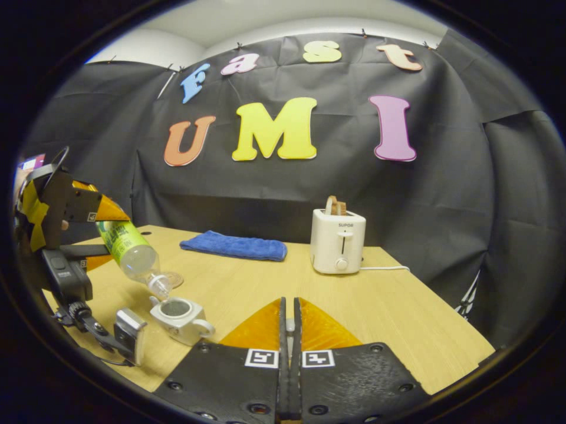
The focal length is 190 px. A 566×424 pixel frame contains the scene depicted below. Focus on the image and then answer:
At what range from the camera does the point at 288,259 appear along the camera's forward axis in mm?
545

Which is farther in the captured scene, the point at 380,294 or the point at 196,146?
the point at 196,146

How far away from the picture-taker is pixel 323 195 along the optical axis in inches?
25.45

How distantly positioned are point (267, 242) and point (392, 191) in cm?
48.9

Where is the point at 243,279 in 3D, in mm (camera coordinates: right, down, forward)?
(-94, 178, 406)

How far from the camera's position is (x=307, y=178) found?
25.98 inches

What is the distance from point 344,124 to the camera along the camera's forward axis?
590 mm

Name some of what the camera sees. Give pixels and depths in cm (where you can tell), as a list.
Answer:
- wooden table [385,306]: 26.9 cm
- folded blue cloth [234,246]: 58.4 cm
- teapot [182,320]: 15.4 cm
- bottle [129,250]
- white toaster [339,241]: 42.4 cm

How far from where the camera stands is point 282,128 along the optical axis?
672mm

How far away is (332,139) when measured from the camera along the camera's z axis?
61.3 cm

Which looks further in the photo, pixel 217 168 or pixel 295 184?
pixel 217 168

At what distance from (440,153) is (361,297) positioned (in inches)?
24.46

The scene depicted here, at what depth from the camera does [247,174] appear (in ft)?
2.379

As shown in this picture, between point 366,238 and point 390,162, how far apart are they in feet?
1.080

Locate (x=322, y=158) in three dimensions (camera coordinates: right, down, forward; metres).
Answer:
(0.140, -0.217, 0.634)

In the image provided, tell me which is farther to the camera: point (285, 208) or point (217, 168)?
point (217, 168)

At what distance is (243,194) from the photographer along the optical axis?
0.731 m

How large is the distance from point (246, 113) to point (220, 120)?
139mm
